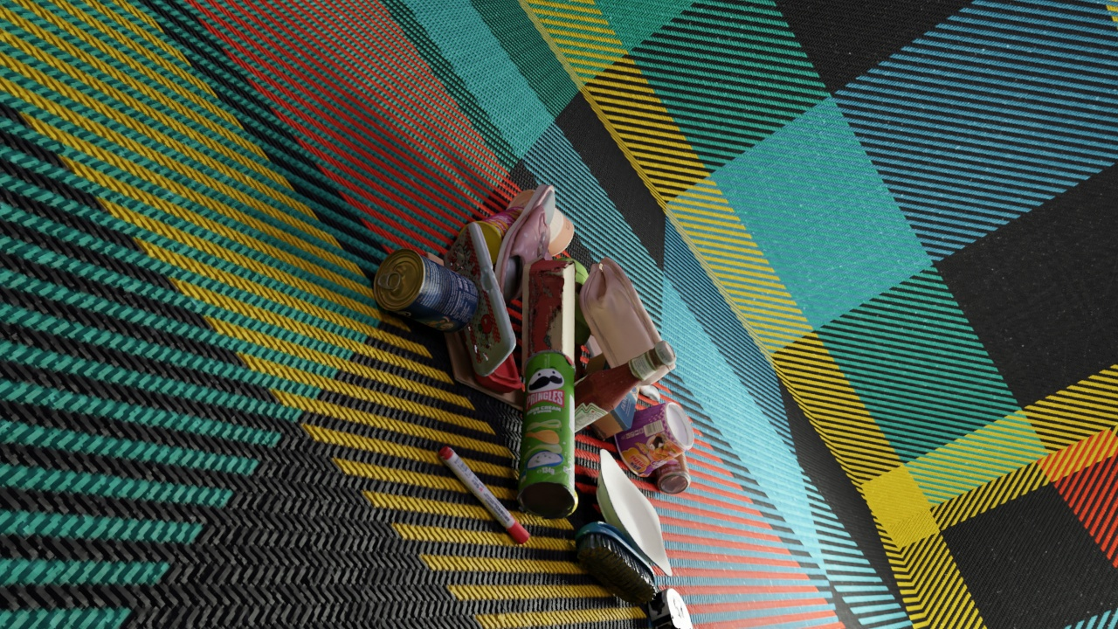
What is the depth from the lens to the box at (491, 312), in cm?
104.1
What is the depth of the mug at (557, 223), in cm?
147.5
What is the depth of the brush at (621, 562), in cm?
102.8
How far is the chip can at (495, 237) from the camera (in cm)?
127.7
